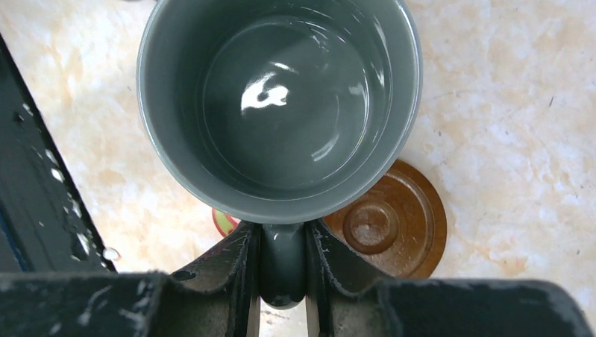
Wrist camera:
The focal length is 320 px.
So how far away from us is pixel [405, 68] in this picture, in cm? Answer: ~10.3 cm
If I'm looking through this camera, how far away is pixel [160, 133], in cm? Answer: ~10.3 cm
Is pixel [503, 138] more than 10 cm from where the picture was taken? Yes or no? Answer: yes
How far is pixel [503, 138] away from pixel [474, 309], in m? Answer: ~0.252 m
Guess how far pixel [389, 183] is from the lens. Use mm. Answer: ~238 mm
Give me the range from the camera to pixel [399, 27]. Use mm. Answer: ~100 mm
